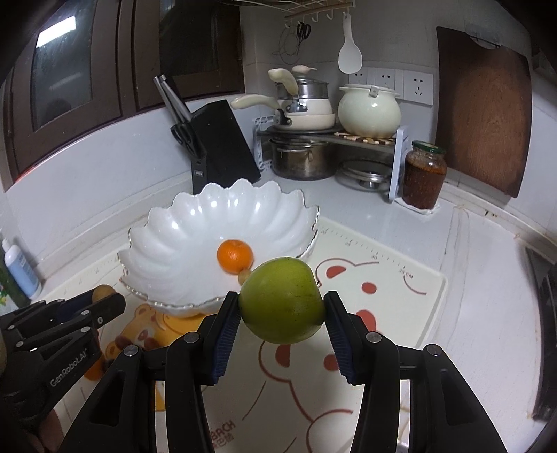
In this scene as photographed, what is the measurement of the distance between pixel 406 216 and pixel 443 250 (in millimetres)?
117

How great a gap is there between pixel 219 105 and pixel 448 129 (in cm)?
54.7

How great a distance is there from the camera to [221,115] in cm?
40.3

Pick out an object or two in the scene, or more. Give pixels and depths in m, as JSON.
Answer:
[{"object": "bear-print mat", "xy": [383, 279], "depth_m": 0.266}, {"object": "green fruit", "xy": [283, 300], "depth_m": 0.096}]

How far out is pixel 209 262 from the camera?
0.994ft

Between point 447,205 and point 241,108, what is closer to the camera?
point 241,108

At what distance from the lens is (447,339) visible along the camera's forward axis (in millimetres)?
176

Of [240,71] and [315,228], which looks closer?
[315,228]

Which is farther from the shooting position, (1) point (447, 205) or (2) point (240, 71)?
(2) point (240, 71)

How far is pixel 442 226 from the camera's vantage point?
0.36m

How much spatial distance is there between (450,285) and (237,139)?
515 millimetres

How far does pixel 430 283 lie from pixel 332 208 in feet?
0.83

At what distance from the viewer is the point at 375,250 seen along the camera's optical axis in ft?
1.04

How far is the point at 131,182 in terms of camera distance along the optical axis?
0.41 m

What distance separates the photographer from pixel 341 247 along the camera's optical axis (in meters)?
0.33

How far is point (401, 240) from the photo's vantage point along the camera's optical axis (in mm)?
332

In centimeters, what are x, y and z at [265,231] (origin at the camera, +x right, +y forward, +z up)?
(-2.6, 35.5, 1.3)

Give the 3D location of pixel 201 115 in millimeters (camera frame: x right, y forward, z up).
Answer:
(-167, 369, 256)
